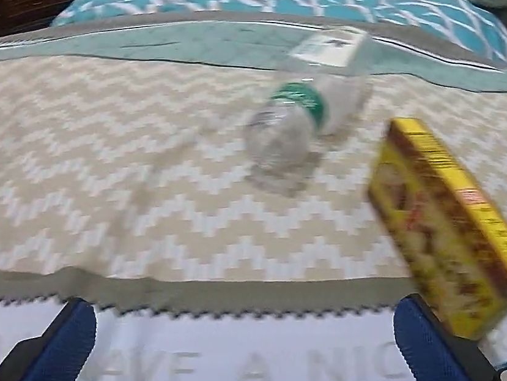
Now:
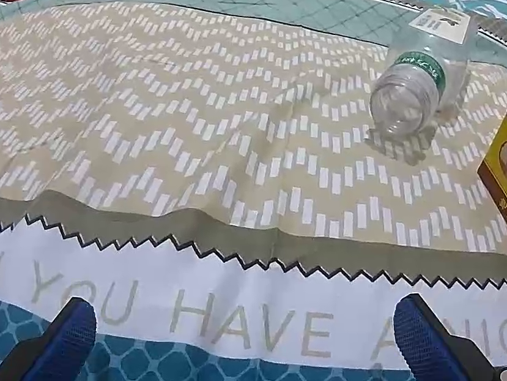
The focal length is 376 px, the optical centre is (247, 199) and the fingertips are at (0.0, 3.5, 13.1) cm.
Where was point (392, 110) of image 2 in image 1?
[267, 146]
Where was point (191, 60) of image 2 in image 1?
[88, 114]
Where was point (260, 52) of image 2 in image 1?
[154, 97]
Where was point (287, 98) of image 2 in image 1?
[172, 145]
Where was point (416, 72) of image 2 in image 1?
[287, 107]
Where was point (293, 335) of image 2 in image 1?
[162, 374]
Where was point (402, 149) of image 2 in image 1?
[283, 182]
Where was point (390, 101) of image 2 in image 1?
[264, 138]
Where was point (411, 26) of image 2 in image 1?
[291, 56]
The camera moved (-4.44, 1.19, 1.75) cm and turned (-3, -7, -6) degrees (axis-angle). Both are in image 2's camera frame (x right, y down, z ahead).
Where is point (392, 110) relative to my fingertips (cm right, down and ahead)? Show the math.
Match in image 1: (267, 146)
Lens distortion: too large to triangulate
Depth ≈ 21.0 cm
Right of the camera ≈ 8.7 cm
Down from the camera ≈ -5.4 cm
Offset = (right, down, depth) − fingertips = (8.7, -5.4, 21.0) − (0.0, 3.5, 13.1) = (8.7, -8.9, 7.9) cm
Would the fingertips close on that exact spot? no
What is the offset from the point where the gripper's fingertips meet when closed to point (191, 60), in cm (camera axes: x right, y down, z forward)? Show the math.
Match in image 1: (88, 114)
Lens distortion: too large to triangulate
Depth ≈ 29.0 cm
Right of the camera ≈ -4.6 cm
Down from the camera ≈ -11.3 cm
Offset = (right, down, depth) − fingertips = (-4.6, -11.3, 29.0) − (0.0, 3.5, 13.1) = (-4.6, -14.8, 15.9) cm
Would the fingertips close on that exact spot? no
